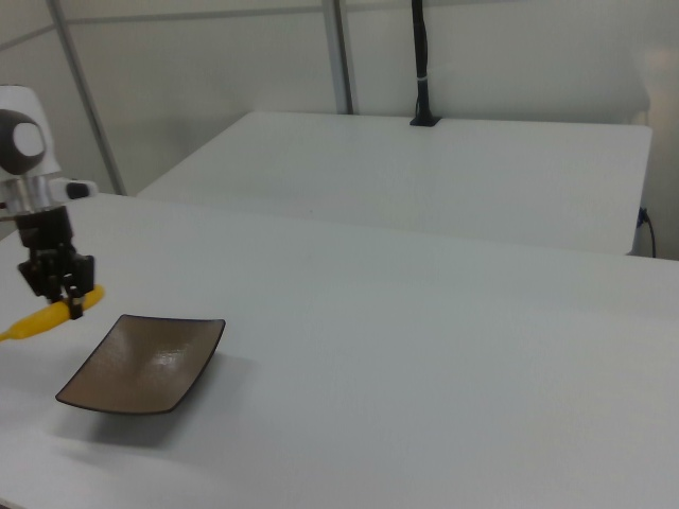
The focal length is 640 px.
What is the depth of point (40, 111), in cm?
95.5
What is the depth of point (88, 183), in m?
0.982
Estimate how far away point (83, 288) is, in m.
1.000
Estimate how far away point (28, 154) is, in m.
0.875
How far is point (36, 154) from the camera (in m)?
0.895
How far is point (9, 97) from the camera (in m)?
0.906
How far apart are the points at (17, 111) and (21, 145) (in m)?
0.068
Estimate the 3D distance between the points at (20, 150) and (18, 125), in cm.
3.3
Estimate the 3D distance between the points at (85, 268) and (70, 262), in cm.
3.3
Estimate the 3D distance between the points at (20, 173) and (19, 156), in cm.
3.1
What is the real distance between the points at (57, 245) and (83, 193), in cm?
8.8
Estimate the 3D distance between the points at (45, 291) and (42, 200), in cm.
15.5
